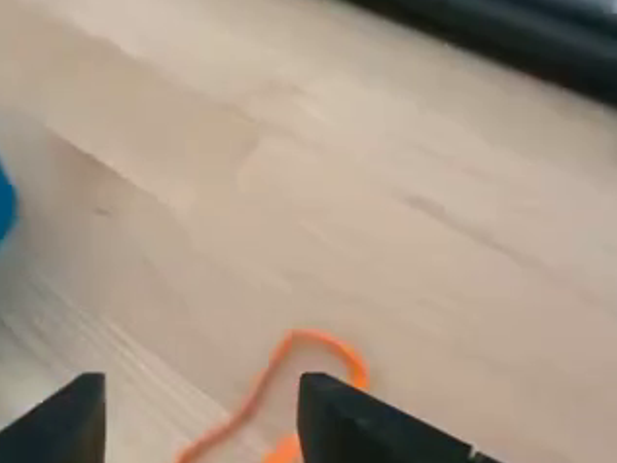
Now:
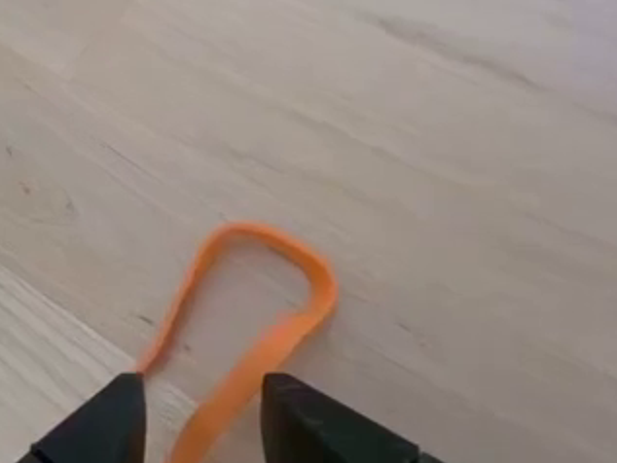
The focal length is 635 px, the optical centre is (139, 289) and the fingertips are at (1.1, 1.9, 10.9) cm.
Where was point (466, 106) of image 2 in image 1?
[465, 263]
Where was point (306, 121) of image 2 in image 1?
[354, 263]
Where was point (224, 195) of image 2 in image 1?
[295, 308]
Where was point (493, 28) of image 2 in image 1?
[486, 211]
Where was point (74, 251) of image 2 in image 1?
[190, 337]
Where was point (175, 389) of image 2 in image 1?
[257, 436]
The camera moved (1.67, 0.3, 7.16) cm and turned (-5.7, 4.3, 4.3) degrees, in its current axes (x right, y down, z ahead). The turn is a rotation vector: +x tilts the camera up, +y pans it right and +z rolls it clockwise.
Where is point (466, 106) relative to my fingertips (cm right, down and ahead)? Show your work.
Same point in image 1: (465, 263)
Lens distortion: small
Corrected for the turn = (465, 263) rotated by (5.7, -4.3, -4.3) degrees = (405, 179)
Shift in y = 179 − 106 = 73 px
Pixels from centre = 179 − 289 = -110 px
Depth = (focal length × move down − pixels from centre × move ahead) / shift = (635 × 0.3 − (-110) × 7.16) / 73 = (190.5 − (-787.6)) / 73 = 978.1 / 73 = 13.4 cm
Right of the camera = (x − centre x) × depth / focal length = (466 − 139) × 13.4 / 635 = 6.9 cm
Down from the camera = (y − centre y) × depth / focal length = (106 − 289) × 13.4 / 635 = -3.9 cm
Offset = (right, down, depth) − fingertips = (6.9, -3.9, 13.4) − (1.1, 1.9, 10.9) = (5.8, -5.8, 2.5) cm
If I closed now, would that point be between the fingertips? no
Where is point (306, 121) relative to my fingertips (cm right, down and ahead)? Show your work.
Same point in image 1: (354, 263)
Lens distortion: small
Corrected for the turn = (354, 263) rotated by (5.7, -4.3, -4.3) degrees = (299, 186)
Shift in y = 186 − 121 = 65 px
Pixels from centre = 186 − 289 = -103 px
Depth = (focal length × move down − pixels from centre × move ahead) / shift = (635 × 0.3 − (-103) × 7.16) / 65 = (190.5 − (-737.48)) / 65 = 927.98 / 65 = 14.3 cm
Right of the camera = (x − centre x) × depth / focal length = (306 − 139) × 14.3 / 635 = 3.8 cm
Down from the camera = (y − centre y) × depth / focal length = (121 − 289) × 14.3 / 635 = -3.8 cm
Offset = (right, down, depth) − fingertips = (3.8, -3.8, 14.3) − (1.1, 1.9, 10.9) = (2.7, -5.7, 3.4) cm
If I closed now, would that point be between the fingertips? no
